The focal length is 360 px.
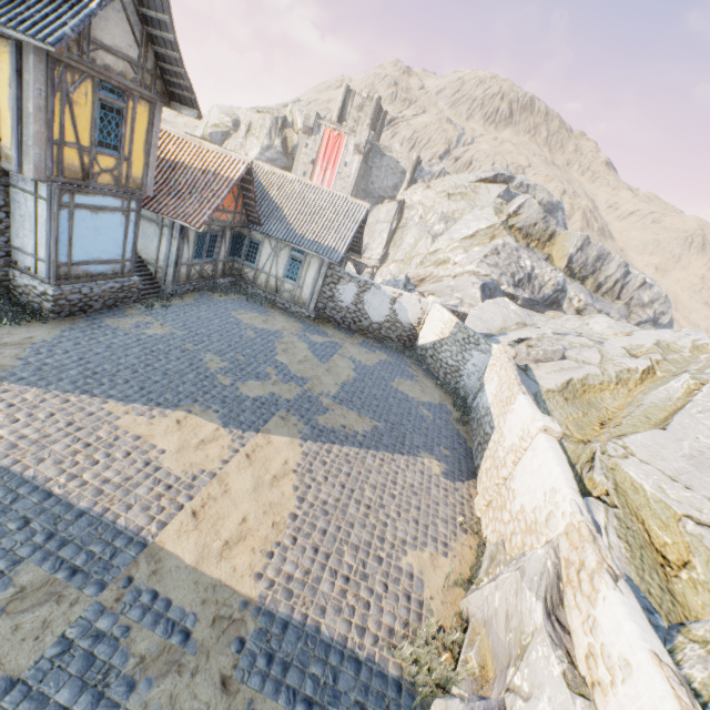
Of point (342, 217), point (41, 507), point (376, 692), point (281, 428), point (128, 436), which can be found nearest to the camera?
point (376, 692)

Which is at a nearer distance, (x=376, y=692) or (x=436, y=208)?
(x=376, y=692)

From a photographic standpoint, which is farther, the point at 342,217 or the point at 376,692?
the point at 342,217

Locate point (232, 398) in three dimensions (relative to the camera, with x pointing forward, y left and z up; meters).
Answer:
(10.60, 3.66, -1.31)

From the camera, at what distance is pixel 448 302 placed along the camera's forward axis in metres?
23.3

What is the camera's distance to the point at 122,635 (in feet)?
16.2

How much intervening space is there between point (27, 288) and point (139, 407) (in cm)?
598

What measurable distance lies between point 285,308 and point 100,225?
9.18 m

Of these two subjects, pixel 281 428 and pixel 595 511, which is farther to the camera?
pixel 281 428

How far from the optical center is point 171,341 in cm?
1231

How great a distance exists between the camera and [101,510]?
6359mm

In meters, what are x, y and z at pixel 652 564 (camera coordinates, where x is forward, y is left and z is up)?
(7.02, -5.89, -4.13)

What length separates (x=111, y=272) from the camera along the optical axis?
12.6m

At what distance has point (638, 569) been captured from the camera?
6684 mm

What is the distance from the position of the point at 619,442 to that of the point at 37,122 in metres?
17.5

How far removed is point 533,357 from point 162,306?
1612cm

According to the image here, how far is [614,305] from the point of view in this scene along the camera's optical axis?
32062 mm

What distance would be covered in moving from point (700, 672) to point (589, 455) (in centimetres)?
554

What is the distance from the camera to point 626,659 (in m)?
4.14

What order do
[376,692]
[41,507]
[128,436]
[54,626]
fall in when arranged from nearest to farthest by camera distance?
[54,626] < [376,692] < [41,507] < [128,436]

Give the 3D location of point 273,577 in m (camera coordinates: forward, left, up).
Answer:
(6.37, 1.46, -3.99)

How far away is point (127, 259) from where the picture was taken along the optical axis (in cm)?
1297

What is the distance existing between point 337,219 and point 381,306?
16.7 ft
